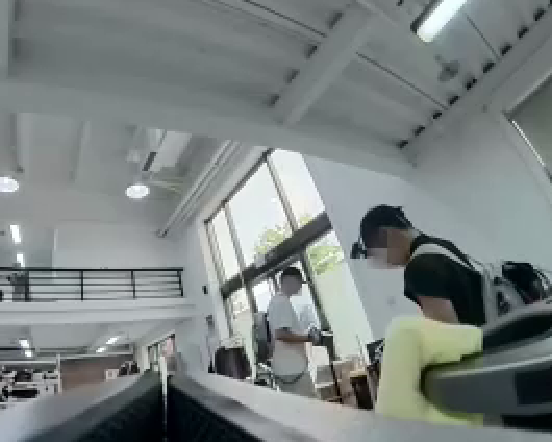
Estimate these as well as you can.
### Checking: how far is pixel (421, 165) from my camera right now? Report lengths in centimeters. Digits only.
363.0

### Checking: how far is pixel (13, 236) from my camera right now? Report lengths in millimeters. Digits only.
5001

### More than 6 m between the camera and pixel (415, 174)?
no

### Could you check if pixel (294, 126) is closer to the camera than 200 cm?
no

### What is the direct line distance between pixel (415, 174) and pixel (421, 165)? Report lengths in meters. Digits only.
0.115

